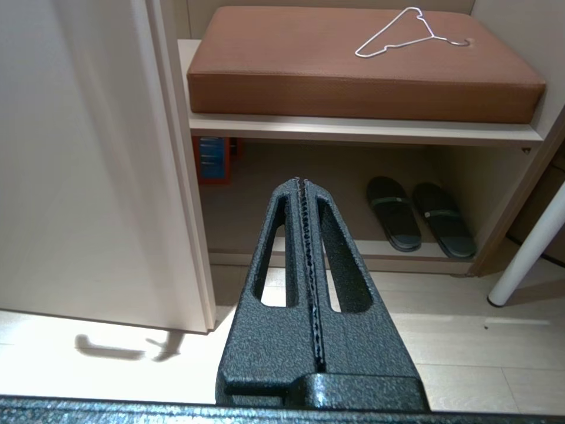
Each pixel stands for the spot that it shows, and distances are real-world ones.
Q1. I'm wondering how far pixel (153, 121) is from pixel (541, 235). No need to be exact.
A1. 794 mm.

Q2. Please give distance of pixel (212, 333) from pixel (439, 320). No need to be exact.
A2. 553 mm.

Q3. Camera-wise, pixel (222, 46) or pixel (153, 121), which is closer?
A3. Pixel (153, 121).

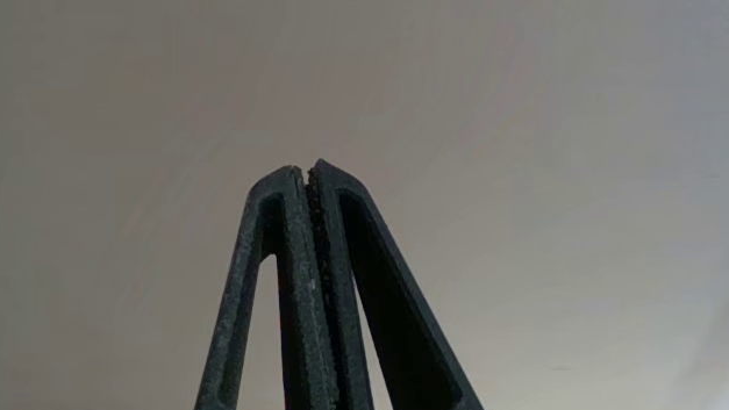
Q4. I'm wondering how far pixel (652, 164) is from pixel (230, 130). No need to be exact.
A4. 353 mm.

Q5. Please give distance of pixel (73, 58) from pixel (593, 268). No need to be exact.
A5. 509 mm.

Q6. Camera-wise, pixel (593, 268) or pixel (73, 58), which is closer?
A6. Pixel (73, 58).

